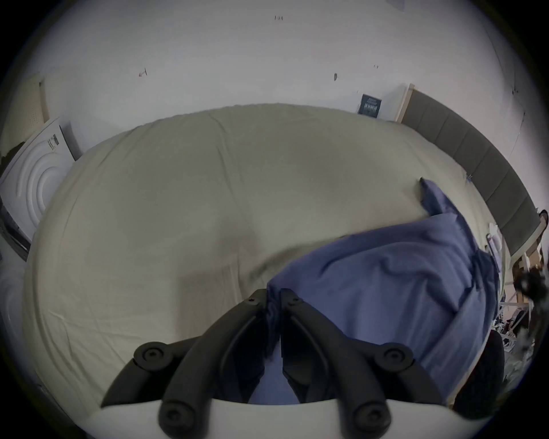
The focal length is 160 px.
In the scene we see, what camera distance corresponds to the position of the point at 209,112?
1.795 ft

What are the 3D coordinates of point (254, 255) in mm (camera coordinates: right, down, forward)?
(-24, 42, 191)

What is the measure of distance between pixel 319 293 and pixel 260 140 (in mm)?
356

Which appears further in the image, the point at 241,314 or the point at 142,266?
the point at 142,266

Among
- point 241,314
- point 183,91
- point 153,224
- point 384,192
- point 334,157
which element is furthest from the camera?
point 183,91

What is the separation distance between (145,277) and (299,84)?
0.955 meters

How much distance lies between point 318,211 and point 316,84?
833 mm

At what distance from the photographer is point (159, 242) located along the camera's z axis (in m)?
0.189

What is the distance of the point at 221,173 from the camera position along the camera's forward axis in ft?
0.916

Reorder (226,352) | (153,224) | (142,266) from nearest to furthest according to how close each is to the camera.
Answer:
(226,352), (142,266), (153,224)

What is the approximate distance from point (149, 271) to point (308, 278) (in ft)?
0.641

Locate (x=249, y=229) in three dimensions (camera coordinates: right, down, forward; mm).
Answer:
(-33, 12, 212)

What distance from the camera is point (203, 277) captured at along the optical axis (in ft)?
0.554

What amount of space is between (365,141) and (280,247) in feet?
1.531

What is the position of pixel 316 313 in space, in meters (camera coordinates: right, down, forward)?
(0.021, 0.046, 0.070)

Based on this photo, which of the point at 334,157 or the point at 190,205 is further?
the point at 334,157

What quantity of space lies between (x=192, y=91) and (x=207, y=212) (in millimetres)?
741

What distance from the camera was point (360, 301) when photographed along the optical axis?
0.149 meters

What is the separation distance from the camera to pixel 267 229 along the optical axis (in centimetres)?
21.4

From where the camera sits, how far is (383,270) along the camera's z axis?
171 millimetres

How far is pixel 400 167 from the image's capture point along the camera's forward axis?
36.1 cm

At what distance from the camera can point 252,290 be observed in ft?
0.540

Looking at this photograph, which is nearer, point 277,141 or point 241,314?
point 241,314
